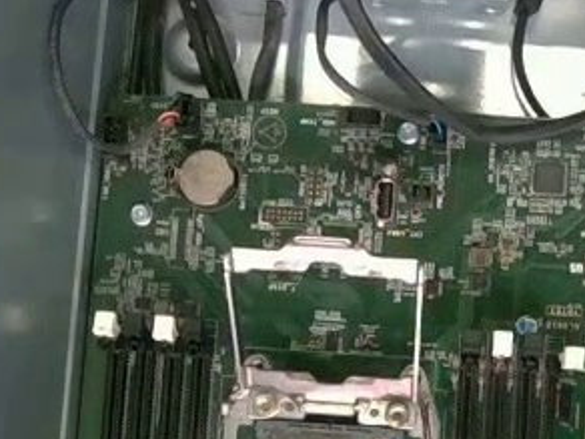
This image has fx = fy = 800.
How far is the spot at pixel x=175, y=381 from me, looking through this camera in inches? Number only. 11.3
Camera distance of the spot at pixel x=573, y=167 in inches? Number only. 10.9
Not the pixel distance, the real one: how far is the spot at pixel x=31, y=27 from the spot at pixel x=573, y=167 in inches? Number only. 7.2
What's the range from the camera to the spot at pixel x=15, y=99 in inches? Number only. 9.8
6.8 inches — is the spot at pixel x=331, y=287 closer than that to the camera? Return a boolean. false
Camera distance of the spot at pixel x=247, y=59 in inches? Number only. 12.5
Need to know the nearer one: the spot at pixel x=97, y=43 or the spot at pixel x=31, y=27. spot at pixel x=31, y=27
